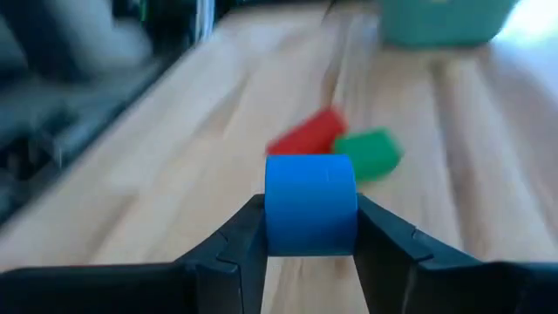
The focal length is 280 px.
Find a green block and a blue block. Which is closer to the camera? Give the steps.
Green block: pixel (372, 151), depth ~ 18.8 cm
Blue block: pixel (310, 186), depth ~ 9.3 cm
Compare the depths: 9.3 < 18.8
Closer to the camera: blue block
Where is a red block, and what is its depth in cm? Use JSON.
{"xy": [309, 139], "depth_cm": 21.3}
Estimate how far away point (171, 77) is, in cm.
36.7
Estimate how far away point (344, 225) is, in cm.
9.0
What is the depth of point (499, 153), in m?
0.195
